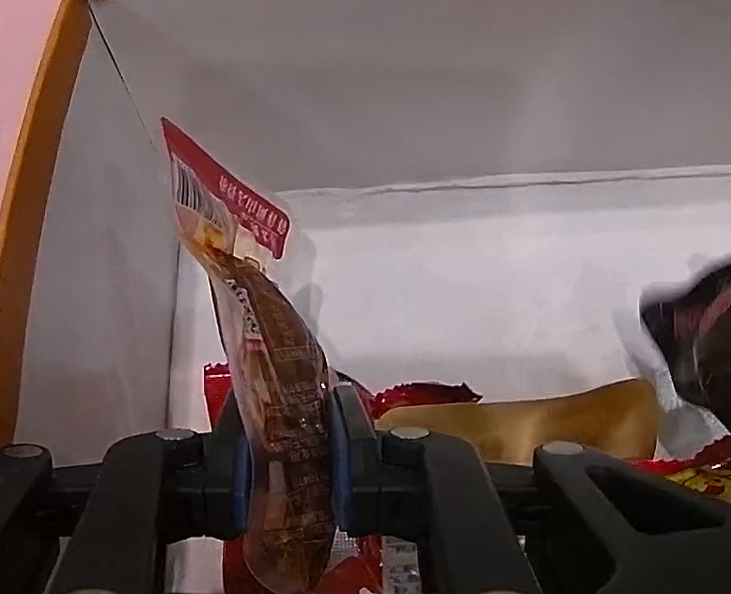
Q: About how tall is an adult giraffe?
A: An adult giraffe is usually about 4.5 to 5.5 metres tall.
Q: I need the actual distance from the point at (x=165, y=68) to the point at (x=641, y=268), not the on-screen one.
A: 172 mm
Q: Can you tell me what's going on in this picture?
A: A black gripper is holding a clear and red food packet above other wrapped items in a white-walled box.
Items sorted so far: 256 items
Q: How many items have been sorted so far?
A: 256 items
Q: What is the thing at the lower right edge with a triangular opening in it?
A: A black part of the gripper
Q: What's the z-distance of the red pack at (x=268, y=353) from the camera?
A: 137 mm
Q: Can you estimate how far the red pack at (x=268, y=353) is from the point at (x=285, y=110)?
A: 98 mm
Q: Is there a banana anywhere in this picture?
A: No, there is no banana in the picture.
